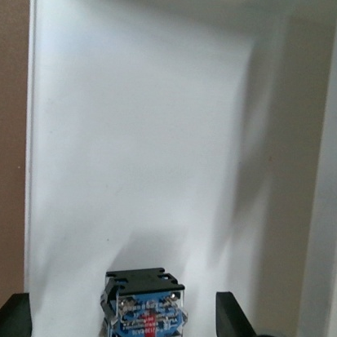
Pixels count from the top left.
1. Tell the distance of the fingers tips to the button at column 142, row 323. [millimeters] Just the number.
22
